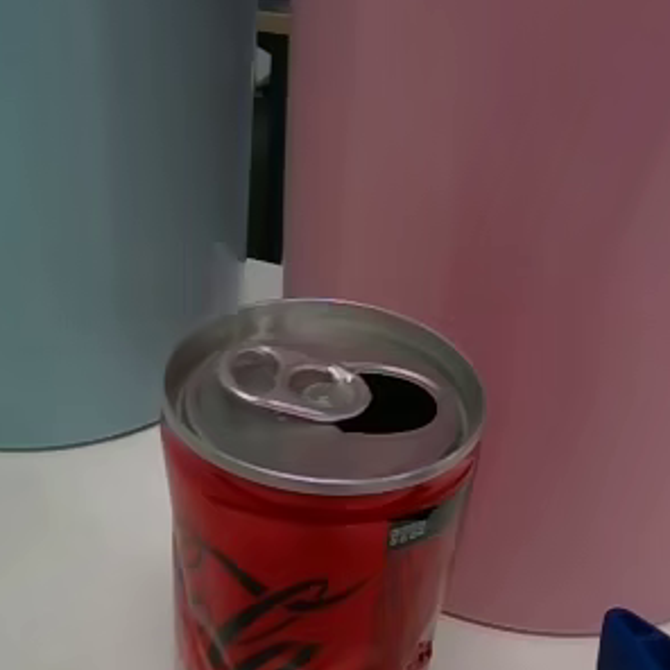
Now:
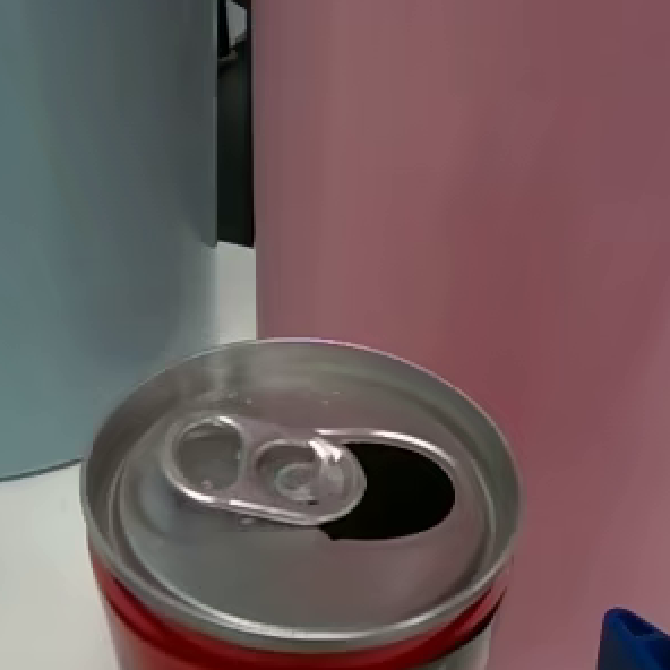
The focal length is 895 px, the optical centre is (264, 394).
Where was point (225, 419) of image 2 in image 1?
[266, 349]
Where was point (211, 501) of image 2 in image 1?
[256, 400]
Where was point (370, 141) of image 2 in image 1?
[381, 154]
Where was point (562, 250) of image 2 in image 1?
[529, 240]
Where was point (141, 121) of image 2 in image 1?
[190, 141]
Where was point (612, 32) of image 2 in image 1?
[564, 72]
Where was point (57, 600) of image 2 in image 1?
[103, 547]
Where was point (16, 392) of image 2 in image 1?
[72, 371]
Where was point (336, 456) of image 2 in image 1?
[348, 378]
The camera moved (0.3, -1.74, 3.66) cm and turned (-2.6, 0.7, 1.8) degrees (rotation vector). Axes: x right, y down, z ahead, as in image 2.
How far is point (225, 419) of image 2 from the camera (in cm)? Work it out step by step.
In image 1: (266, 349)
Lens distortion: small
Corrected for the turn = (266, 349) rotated by (2.6, -0.7, -1.8) degrees = (253, 308)
Parallax in y = 308 − 419 = -111 px
Pixels from centre = 308 − 394 = -86 px
Depth = (focal length × move down − pixels from centre × move ahead) ÷ parallax = (895 × (-1.74) − (-86) × 3.66) ÷ (-111) = (-1557.3 − (-314.76)) ÷ (-111) = -1242.54 ÷ (-111) = 11.2 cm
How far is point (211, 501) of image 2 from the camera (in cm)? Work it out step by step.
In image 1: (256, 400)
Lens distortion: small
Corrected for the turn = (256, 400) rotated by (2.6, -0.7, -1.8) degrees = (245, 360)
Parallax in y = 360 − 501 = -141 px
Pixels from centre = 360 − 394 = -34 px
Depth = (focal length × move down − pixels from centre × move ahead) ÷ parallax = (895 × (-1.74) − (-34) × 3.66) ÷ (-141) = (-1557.3 − (-124.44)) ÷ (-141) = -1432.86 ÷ (-141) = 10.2 cm
